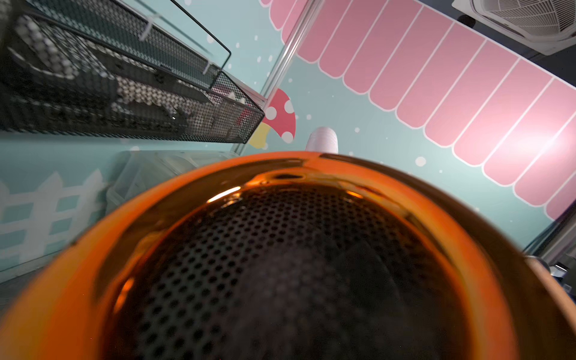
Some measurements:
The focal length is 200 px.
point (x=232, y=14) or point (x=360, y=152) nearer camera - Point (x=232, y=14)
depth at point (x=398, y=125) - 67.7 centimetres
range to point (x=367, y=53) - 67.9 centimetres
depth to point (x=311, y=90) - 73.6 centimetres
estimated depth of point (x=122, y=113) - 19.4 centimetres
estimated depth of point (x=496, y=188) - 63.1 centimetres
point (x=496, y=188) → point (x=398, y=125) length - 34.8 centimetres
